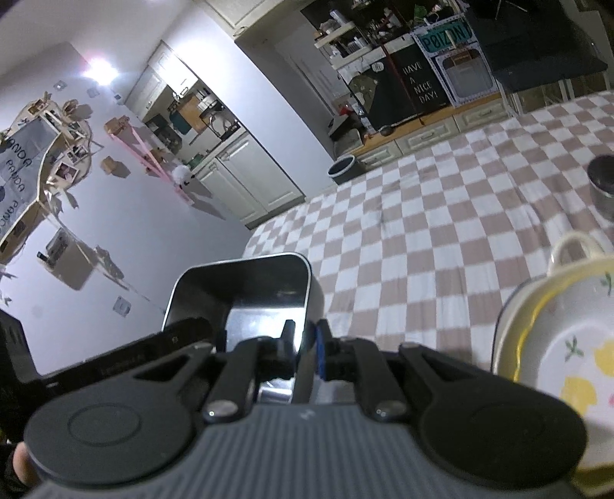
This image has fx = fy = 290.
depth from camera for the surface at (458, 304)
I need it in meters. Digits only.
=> 0.276
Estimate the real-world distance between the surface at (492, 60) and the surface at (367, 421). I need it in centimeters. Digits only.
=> 196.2
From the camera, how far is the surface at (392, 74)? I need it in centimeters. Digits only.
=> 152.2
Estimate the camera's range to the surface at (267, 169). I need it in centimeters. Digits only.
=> 230.0
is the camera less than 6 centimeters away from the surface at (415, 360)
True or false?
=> False.
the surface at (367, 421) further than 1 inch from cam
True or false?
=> True.
